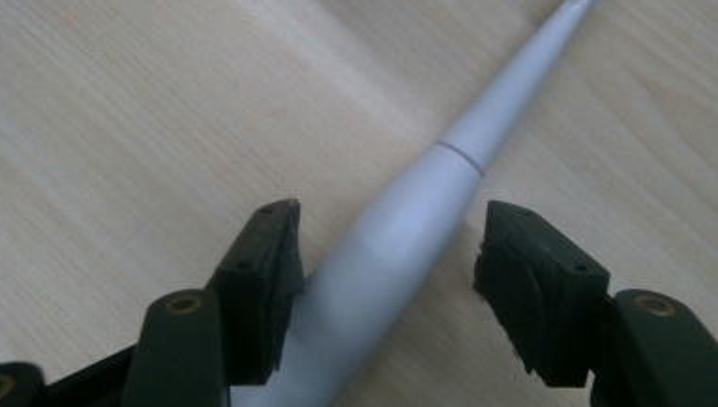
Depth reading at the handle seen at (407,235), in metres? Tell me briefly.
Looking through the camera, the handle seen at (407,235) is about 0.110 m away.
